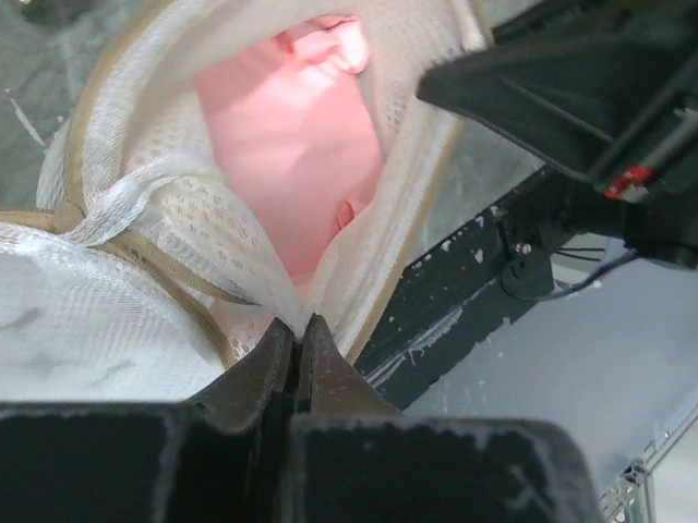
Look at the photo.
Is the surface at x=383, y=223 or the surface at x=510, y=325 the nearer one?
The surface at x=383, y=223
What's the depth to the surface at x=228, y=289? No need to be exact.
6 inches
If I'm looking through this camera, how far away is the surface at x=591, y=321? No need to be exact.
21 inches
Of the surface at x=635, y=418 and the surface at x=260, y=171, which sits deeper in the scene?
The surface at x=635, y=418
quick q: the surface at x=339, y=63 under 6 inches from the cam?
No
